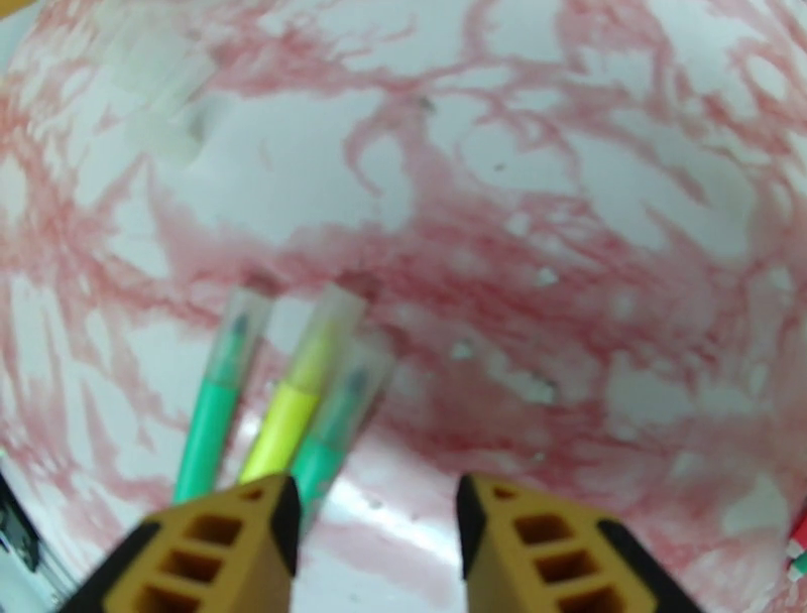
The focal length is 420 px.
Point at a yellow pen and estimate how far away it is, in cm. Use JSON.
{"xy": [340, 310], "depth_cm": 13.6}
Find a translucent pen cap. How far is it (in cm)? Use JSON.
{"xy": [242, 327], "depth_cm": 14.3}
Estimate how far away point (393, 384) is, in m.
0.14
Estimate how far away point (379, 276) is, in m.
0.14
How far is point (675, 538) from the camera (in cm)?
10.9
